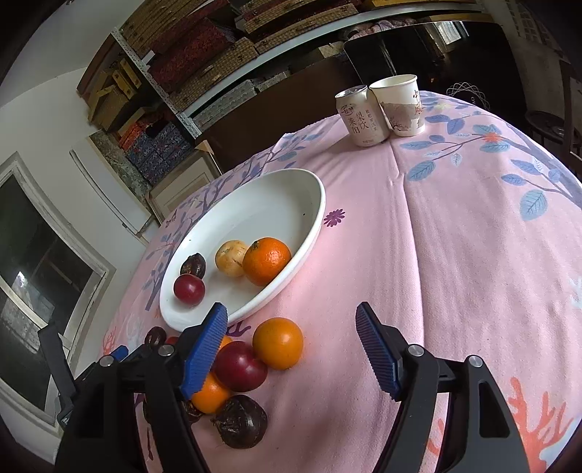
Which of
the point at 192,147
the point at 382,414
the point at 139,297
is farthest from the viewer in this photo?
the point at 192,147

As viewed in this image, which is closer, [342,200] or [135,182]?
[342,200]

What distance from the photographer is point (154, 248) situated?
0.535 metres

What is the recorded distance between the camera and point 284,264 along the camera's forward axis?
0.189m

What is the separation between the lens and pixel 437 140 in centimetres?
22.0

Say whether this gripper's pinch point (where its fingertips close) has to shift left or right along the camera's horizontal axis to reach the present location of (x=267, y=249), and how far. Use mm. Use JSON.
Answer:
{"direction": "left", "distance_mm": 23}

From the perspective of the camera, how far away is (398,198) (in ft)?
0.672

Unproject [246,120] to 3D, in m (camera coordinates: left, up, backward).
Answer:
(0.240, 0.658, -1.006)

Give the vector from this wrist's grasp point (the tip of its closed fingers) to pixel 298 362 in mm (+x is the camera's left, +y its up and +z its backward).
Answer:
(-4, -49, -24)

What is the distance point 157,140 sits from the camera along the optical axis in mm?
1160

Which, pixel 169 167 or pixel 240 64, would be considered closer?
pixel 240 64

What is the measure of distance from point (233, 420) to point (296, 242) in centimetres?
17.8

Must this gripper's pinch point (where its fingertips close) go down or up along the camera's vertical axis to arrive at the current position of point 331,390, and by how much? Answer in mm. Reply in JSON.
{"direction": "down", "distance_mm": 58}

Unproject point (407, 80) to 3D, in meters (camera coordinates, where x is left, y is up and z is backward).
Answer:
(-0.165, 0.240, -0.222)

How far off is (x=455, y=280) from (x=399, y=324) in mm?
50

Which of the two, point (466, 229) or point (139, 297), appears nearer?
point (466, 229)

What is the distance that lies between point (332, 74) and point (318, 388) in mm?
1131

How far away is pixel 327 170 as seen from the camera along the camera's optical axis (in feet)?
1.042

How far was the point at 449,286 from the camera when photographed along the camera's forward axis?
12.5cm

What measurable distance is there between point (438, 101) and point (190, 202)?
0.655 metres

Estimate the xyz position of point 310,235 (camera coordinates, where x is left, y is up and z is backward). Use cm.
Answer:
(-1.5, 1.0, -18.4)

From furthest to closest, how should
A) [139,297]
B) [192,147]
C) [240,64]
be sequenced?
[192,147], [240,64], [139,297]

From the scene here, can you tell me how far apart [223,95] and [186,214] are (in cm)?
85.9

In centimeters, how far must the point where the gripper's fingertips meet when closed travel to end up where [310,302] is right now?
5.9

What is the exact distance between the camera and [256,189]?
1.136 ft

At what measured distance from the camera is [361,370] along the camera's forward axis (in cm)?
12.5

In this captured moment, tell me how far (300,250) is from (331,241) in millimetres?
54
